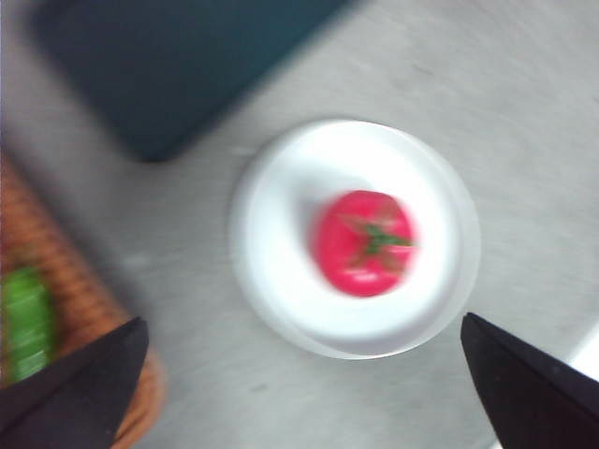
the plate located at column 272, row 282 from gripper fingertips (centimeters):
21.5
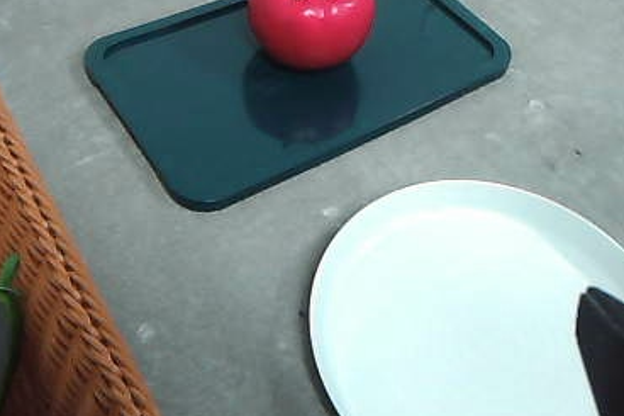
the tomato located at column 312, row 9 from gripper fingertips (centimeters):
37.2
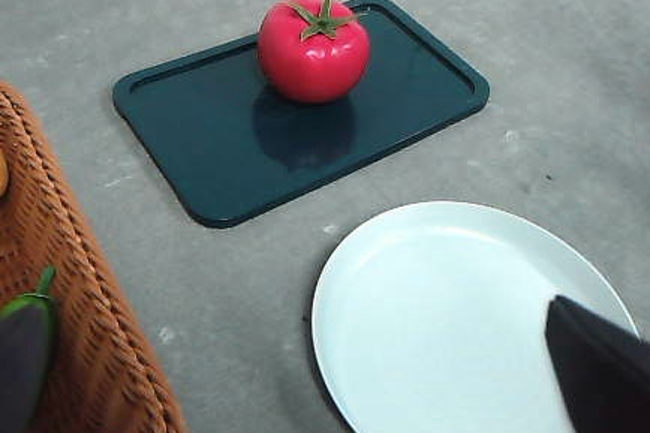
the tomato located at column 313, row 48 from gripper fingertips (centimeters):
37.2
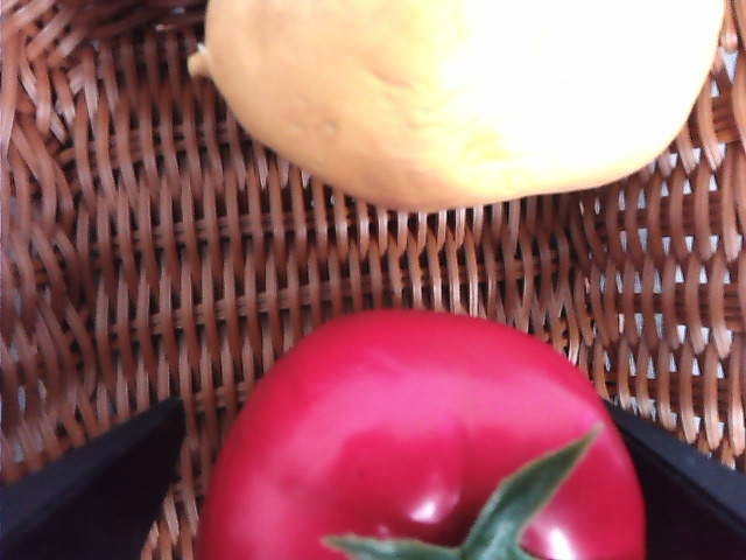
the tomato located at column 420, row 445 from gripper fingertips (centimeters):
4.9
